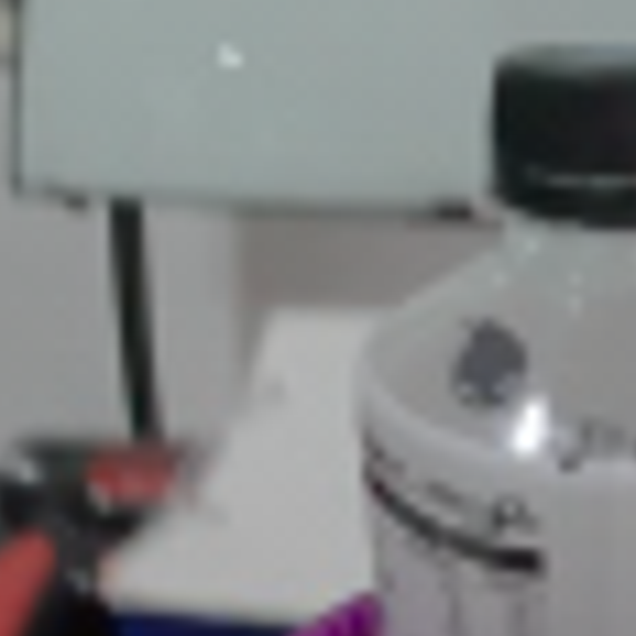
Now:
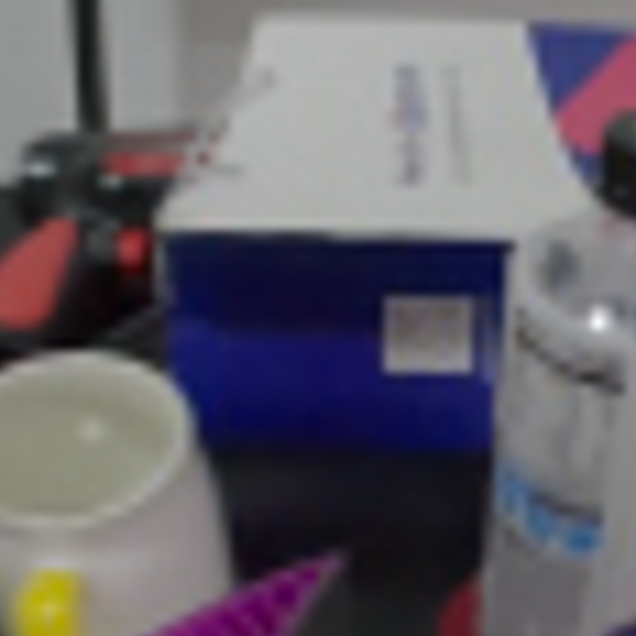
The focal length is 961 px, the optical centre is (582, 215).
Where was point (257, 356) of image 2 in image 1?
out of view
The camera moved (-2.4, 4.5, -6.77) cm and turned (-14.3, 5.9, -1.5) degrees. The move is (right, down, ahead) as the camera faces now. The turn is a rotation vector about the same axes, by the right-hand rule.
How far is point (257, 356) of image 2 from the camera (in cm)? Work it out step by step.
Same point in image 1: out of view, so can't triangulate
Depth ~ 37.1 cm
